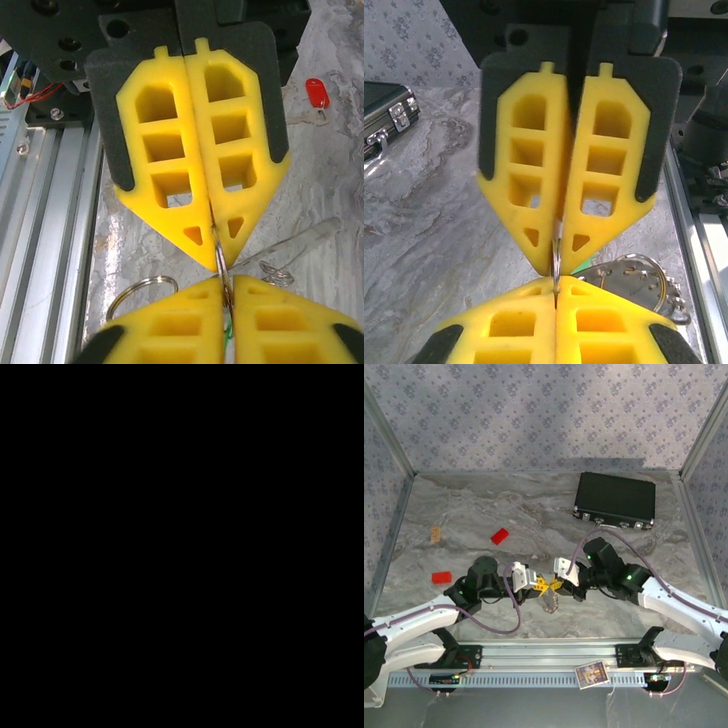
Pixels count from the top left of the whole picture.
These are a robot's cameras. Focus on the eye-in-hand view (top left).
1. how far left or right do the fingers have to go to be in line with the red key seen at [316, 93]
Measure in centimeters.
Right 10.8 centimeters.
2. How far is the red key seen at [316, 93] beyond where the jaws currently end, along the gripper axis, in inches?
11.8 inches.
